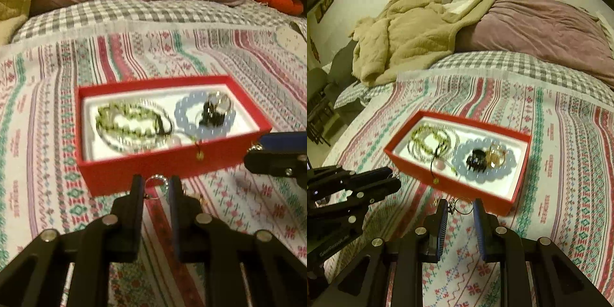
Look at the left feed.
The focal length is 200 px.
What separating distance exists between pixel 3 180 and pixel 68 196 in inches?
3.34

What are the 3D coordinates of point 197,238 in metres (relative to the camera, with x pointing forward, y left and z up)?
(0.075, -0.018, -0.035)

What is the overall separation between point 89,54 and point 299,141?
1.121 feet

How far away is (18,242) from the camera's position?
0.141 metres

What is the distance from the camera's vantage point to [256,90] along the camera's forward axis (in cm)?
28.3

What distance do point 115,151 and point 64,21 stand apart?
1.153ft

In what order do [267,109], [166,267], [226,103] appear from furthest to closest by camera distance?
[267,109], [226,103], [166,267]

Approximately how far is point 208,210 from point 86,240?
0.448ft

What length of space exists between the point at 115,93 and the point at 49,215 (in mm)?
138

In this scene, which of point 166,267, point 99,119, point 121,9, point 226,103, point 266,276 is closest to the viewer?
point 266,276

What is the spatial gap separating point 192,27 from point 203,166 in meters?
0.328

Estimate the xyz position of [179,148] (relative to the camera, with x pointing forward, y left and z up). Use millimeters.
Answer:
(148, -19, 4)

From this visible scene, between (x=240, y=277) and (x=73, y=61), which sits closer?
(x=240, y=277)

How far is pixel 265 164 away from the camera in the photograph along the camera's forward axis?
12.5 centimetres

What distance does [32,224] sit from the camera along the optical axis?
0.503 ft

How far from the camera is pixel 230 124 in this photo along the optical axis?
0.637 feet

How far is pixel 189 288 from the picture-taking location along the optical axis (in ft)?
0.447

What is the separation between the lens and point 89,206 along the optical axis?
170mm

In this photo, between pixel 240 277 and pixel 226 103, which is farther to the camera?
pixel 226 103

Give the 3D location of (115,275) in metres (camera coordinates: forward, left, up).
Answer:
(0.138, 0.030, -0.100)

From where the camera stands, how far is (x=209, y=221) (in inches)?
3.13

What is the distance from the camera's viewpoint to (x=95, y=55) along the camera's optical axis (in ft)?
1.040

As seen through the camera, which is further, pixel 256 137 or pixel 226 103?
pixel 226 103
